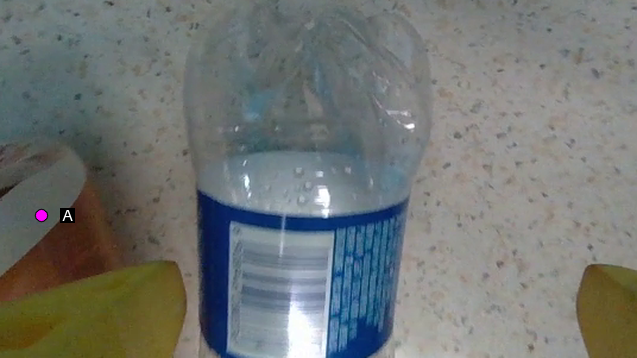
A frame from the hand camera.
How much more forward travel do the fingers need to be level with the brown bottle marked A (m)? approx. 0.014 m
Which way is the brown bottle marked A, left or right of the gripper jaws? left
